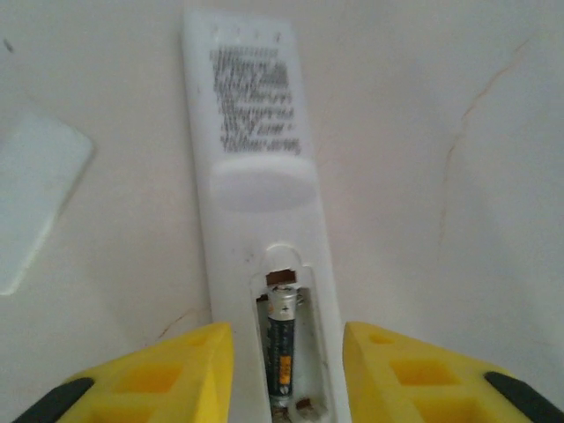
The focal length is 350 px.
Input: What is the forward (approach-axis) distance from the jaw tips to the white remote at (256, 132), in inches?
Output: 2.5 inches more.
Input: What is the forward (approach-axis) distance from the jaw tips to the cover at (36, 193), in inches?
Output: 1.6 inches more.
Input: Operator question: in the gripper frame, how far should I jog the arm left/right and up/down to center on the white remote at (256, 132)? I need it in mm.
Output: The gripper should go 12 millimeters to the left and 42 millimeters up.
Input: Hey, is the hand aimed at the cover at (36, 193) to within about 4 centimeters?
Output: no
